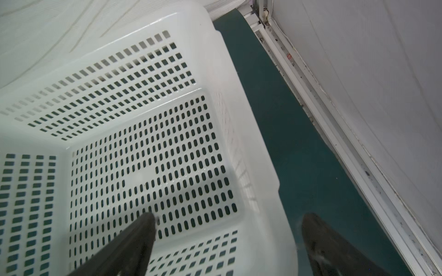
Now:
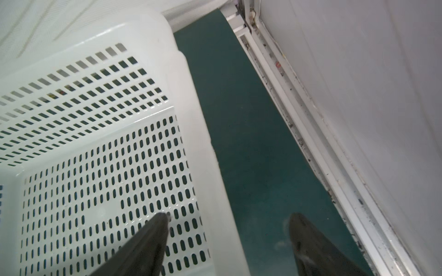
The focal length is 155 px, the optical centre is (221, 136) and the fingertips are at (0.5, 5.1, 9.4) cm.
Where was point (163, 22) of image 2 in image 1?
[204, 11]
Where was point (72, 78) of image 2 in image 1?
[121, 62]
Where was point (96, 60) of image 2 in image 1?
[146, 44]
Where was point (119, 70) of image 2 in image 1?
[161, 54]
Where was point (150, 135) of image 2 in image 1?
[180, 113]
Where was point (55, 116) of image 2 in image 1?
[101, 96]
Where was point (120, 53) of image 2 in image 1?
[164, 39]
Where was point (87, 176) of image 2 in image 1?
[126, 148]
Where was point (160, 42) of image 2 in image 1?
[201, 27]
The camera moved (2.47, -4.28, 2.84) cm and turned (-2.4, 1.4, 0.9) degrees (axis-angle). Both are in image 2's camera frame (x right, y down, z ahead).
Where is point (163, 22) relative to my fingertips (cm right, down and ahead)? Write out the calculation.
Same point in image 1: (204, 11)
Lens distortion: small
With the camera's turn undone = (204, 11) rotated by (2.4, -1.4, -0.9) degrees = (197, 0)
Parallax in x = 197 - 163 = 34 px
Pixels from centre = 197 - 221 = -24 px
Depth = (focal length * move right - pixels from centre * move ahead) / parallax = (155 * 2.47 - (-24) * 2.84) / 34 = (382.85 - (-68.16)) / 34 = 451.01 / 34 = 13.3 cm
Right of the camera ≈ -5.0 cm
Down from the camera ≈ -9.2 cm
From the fingertips = (right, down, depth) - fingertips = (-5.0, -9.2, 13.3) - (0.5, 5.1, 9.4) = (-5.5, -14.3, 3.9) cm
If I closed now, would that point be between the fingertips? no
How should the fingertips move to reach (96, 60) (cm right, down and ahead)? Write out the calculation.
Same point in image 1: (146, 44)
Lens distortion: small
With the camera's turn undone = (146, 44) rotated by (2.4, -1.4, -0.9) degrees = (138, 35)
Parallax in x = 138 - 96 = 42 px
Pixels from centre = 138 - 221 = -83 px
Depth = (focal length * move right - pixels from centre * move ahead) / parallax = (155 * 2.47 - (-83) * 2.84) / 42 = (382.85 - (-235.72)) / 42 = 618.57 / 42 = 14.7 cm
Right of the camera ≈ -11.9 cm
Down from the camera ≈ -6.8 cm
From the fingertips = (right, down, depth) - fingertips = (-11.9, -6.8, 14.7) - (0.5, 5.1, 9.4) = (-12.4, -11.9, 5.3) cm
If I closed now, would that point be between the fingertips? no
